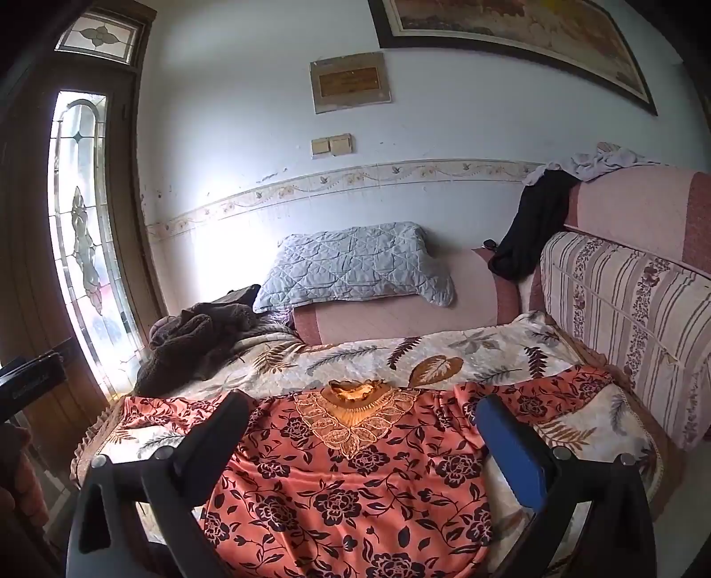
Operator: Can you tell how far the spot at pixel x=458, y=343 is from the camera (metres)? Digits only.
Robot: 0.790
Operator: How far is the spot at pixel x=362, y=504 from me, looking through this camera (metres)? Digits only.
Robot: 0.347
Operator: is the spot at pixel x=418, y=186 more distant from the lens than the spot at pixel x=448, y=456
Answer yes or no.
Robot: yes
